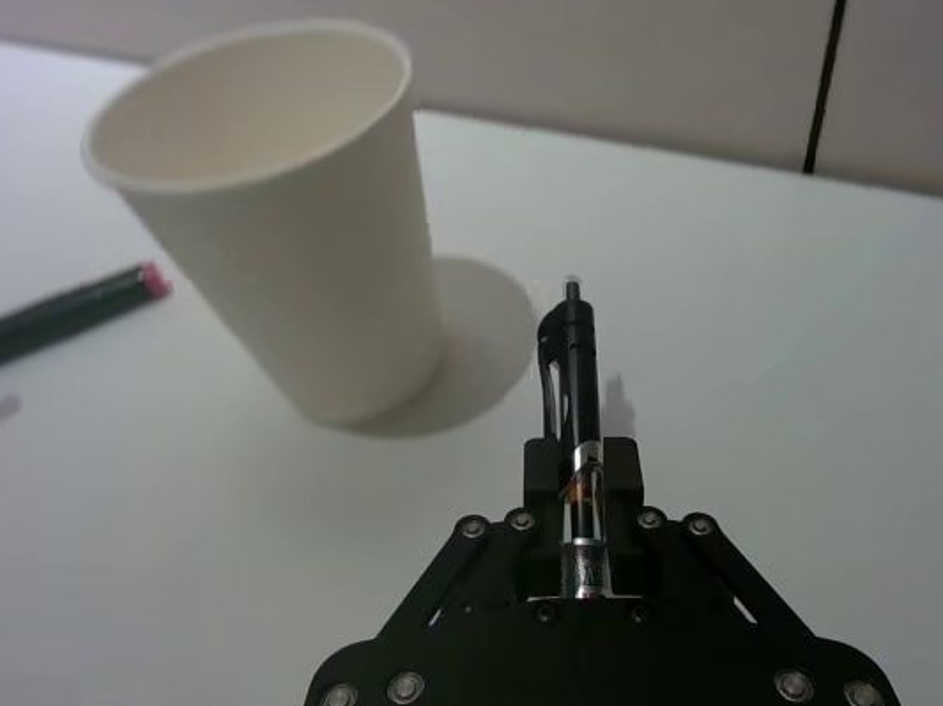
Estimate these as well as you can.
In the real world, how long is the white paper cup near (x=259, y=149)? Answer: Approximately 0.121 metres
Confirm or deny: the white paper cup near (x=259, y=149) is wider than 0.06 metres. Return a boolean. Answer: True
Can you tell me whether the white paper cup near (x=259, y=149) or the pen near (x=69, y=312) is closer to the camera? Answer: The white paper cup
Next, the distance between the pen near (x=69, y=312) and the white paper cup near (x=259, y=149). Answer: Approximately 0.133 metres
